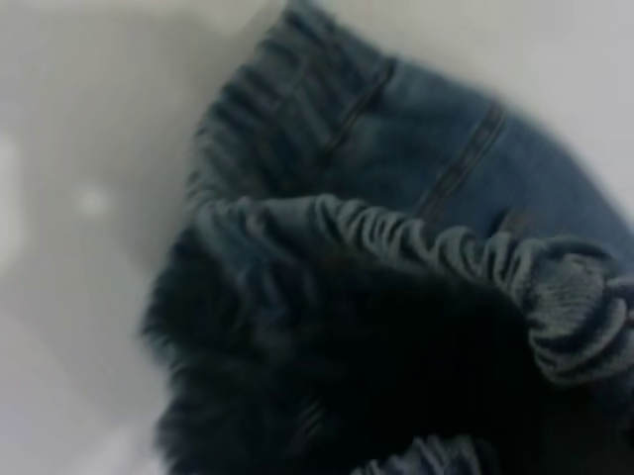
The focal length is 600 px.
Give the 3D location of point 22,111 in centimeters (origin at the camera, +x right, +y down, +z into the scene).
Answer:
(-13.0, -5.8, 26.4)

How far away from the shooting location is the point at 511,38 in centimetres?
34.5

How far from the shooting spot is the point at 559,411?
9.8cm

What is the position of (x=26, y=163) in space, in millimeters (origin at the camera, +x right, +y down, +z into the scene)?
(-129, -35, 266)

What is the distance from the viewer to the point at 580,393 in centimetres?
10.4

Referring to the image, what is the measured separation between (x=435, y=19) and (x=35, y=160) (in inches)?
8.39

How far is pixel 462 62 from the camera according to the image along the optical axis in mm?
334

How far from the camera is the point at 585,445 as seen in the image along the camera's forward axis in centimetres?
8.8

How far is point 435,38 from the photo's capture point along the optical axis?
32.7 centimetres

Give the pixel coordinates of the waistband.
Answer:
(436, 242)

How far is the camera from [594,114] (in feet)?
1.206

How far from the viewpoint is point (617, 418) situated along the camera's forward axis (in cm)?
9.6
